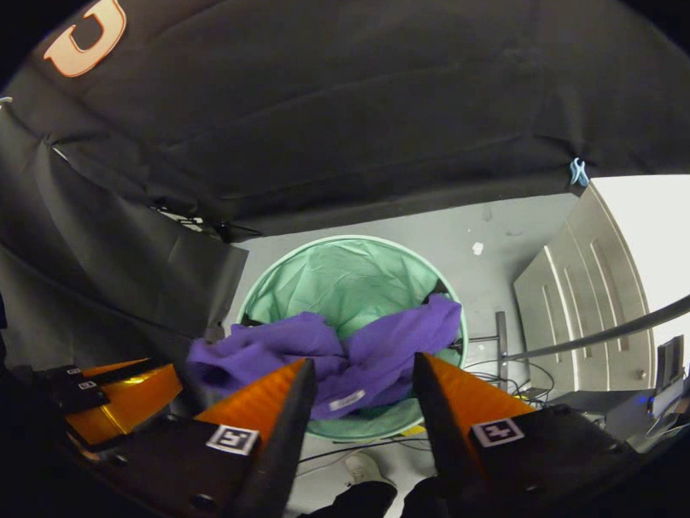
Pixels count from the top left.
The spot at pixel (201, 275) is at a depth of one hundred ten centimetres.
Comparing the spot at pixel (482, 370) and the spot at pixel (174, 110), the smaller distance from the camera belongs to the spot at pixel (174, 110).
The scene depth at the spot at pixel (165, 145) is sixty-three centimetres.
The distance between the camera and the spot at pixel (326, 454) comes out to sixty-eight centimetres.
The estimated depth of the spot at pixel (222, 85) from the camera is forty-nine centimetres.
